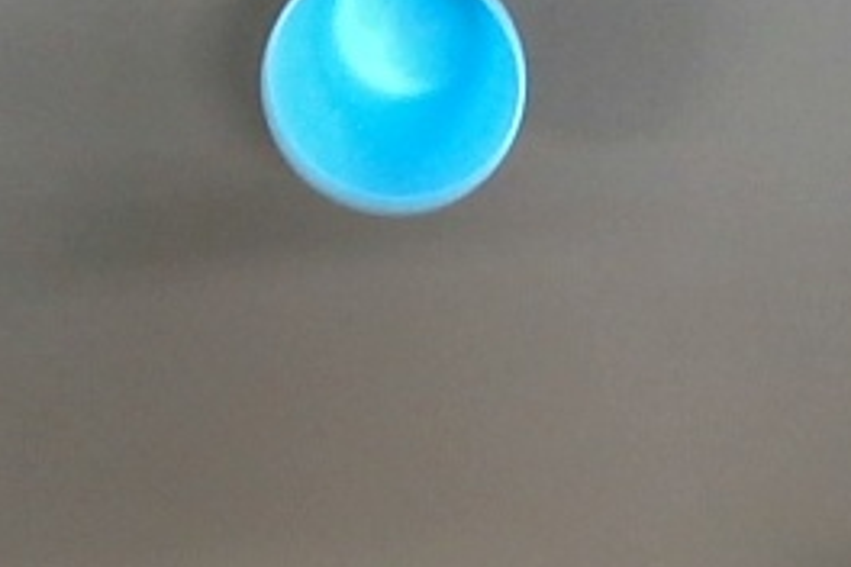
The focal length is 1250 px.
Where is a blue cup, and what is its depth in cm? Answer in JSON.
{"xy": [394, 69], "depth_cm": 43.8}
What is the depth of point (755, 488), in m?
0.507
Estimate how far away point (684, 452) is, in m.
0.502
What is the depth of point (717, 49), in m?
0.442
